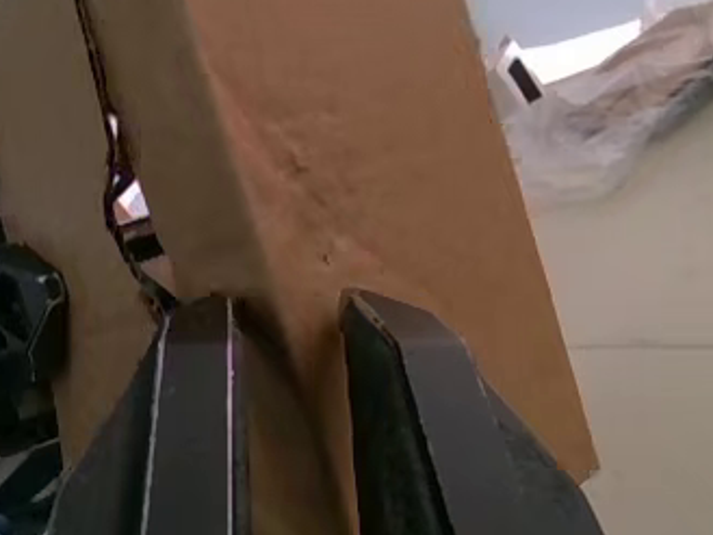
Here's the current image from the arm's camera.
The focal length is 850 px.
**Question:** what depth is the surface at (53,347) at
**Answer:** 17.1 cm

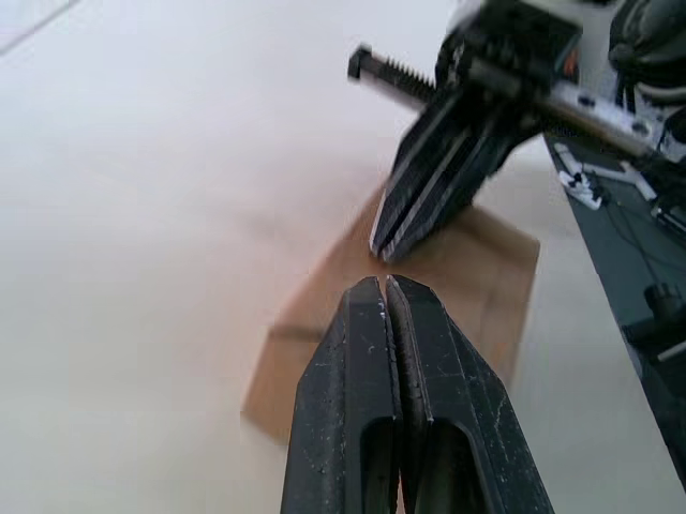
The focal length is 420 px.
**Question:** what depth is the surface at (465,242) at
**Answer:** 13.7 cm

